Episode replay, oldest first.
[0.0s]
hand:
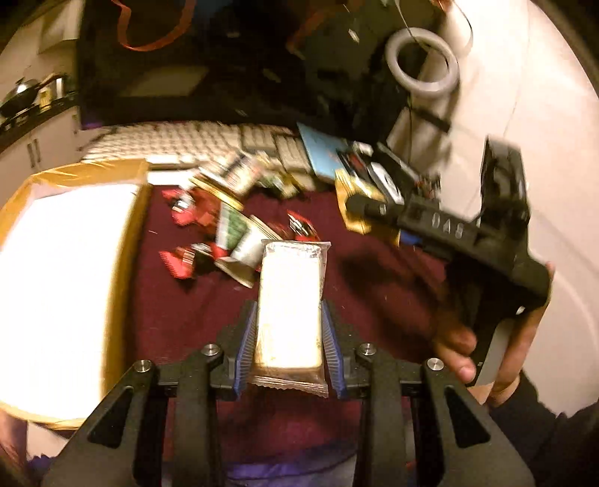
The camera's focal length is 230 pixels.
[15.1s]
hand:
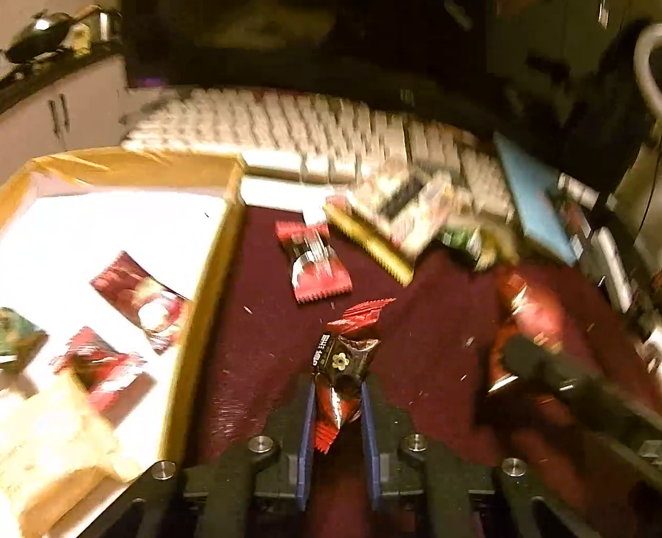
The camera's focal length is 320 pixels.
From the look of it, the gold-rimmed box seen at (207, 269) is 14.6 cm from the camera.
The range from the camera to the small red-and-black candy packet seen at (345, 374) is 11.1 cm.
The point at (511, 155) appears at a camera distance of 33.2 cm.
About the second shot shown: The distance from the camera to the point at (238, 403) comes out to 14.3 cm.
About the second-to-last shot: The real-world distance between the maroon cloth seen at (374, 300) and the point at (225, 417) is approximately 17.9 cm.
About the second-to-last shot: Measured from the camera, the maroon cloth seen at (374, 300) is 22.4 cm away.
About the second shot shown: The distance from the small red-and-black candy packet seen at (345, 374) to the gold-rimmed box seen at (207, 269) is 8.3 cm.
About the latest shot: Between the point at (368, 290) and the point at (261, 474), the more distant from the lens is the point at (368, 290).
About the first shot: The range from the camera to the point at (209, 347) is 7.7 cm.
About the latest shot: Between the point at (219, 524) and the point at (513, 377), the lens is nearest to the point at (219, 524).
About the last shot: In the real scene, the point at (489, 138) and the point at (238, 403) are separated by 40.7 cm, point to point.
